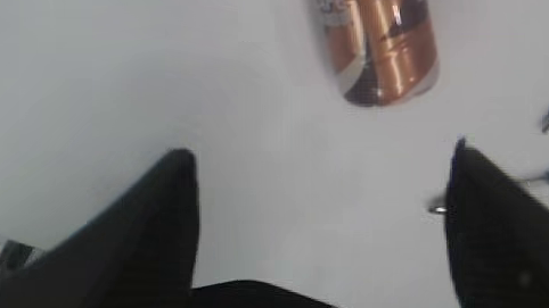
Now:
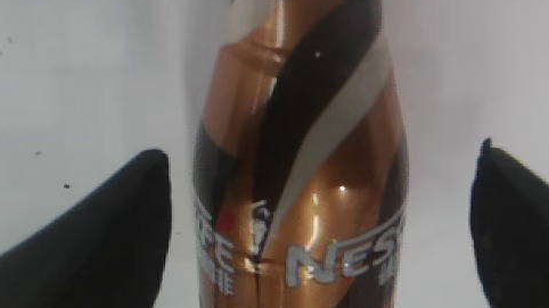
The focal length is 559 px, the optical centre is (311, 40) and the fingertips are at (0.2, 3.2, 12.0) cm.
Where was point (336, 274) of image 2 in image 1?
out of view
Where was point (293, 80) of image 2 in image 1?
out of view
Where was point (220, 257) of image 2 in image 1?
[338, 4]
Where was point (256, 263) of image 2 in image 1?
out of view
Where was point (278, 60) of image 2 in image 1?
out of view
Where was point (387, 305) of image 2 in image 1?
[427, 17]
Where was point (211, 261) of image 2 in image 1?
[334, 13]
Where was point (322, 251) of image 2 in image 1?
out of view
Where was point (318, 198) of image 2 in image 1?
out of view
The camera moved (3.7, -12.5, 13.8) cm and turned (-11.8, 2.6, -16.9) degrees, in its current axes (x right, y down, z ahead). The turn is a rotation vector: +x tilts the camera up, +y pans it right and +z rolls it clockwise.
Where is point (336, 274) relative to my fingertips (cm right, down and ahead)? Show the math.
Match in image 1: out of view, so can't triangulate
Estimated depth: about 13.4 cm
Right of the camera = (x - centre x) * depth / focal length = (336 - 311) * 13.4 / 559 = 0.6 cm
Down from the camera = (y - centre y) * depth / focal length = (274 - 40) * 13.4 / 559 = 5.6 cm
Offset = (right, down, depth) - fingertips = (0.6, 5.6, 13.4) - (0.2, 3.2, 12.0) = (0.4, 2.4, 1.4) cm
Would closing now pinch that exact spot? no
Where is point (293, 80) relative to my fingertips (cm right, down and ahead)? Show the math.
Match in image 1: out of view, so can't triangulate
Estimated depth: about 11.9 cm
Right of the camera = (x - centre x) * depth / focal length = (293 - 311) * 11.9 / 559 = -0.4 cm
Down from the camera = (y - centre y) * depth / focal length = (80 - 40) * 11.9 / 559 = 0.9 cm
Offset = (right, down, depth) - fingertips = (-0.4, 0.9, 11.9) - (0.2, 3.2, 12.0) = (-0.6, -2.3, -0.1) cm
Would closing now pinch that exact spot? no
